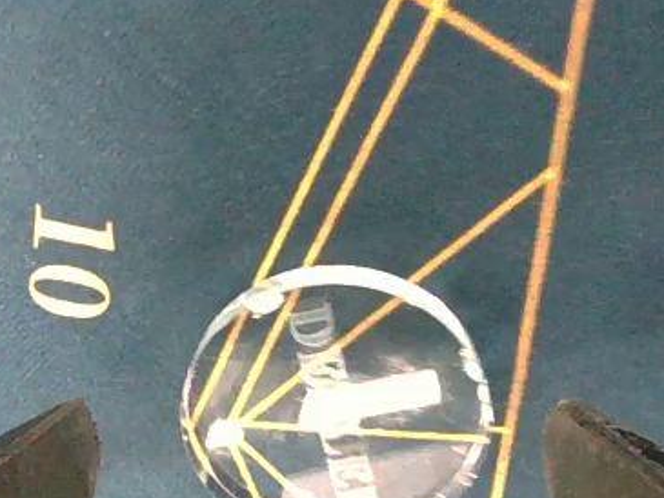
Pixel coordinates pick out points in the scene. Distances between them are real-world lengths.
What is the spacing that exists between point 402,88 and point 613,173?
0.043 m

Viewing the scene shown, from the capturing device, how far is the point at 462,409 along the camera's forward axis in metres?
0.165

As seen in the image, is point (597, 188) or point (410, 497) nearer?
point (597, 188)

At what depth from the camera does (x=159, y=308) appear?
0.527 ft

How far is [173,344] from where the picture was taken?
16.3cm

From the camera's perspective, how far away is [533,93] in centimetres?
14.5

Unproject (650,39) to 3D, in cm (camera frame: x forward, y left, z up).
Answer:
(14.2, -5.6, 3.7)

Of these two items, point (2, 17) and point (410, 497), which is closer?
point (2, 17)

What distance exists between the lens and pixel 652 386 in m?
0.164

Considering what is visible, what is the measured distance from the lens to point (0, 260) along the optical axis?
6.21 inches

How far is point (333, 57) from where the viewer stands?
5.67 inches

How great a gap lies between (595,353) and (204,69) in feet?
0.315

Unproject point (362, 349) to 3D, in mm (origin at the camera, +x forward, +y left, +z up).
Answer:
(160, -6, -21)

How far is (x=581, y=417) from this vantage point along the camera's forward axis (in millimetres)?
129

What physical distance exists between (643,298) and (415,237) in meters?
0.048

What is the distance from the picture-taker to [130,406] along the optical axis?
0.168 m

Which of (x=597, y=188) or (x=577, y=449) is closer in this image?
(x=577, y=449)

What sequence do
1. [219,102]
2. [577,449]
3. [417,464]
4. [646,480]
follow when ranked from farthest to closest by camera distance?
[417,464]
[219,102]
[577,449]
[646,480]

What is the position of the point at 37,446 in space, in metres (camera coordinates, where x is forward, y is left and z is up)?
(0.116, 0.045, -0.030)

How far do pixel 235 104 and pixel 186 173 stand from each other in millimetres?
16

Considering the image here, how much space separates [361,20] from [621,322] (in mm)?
79

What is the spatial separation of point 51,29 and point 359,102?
0.056 m

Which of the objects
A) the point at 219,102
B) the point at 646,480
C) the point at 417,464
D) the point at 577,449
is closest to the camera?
the point at 646,480
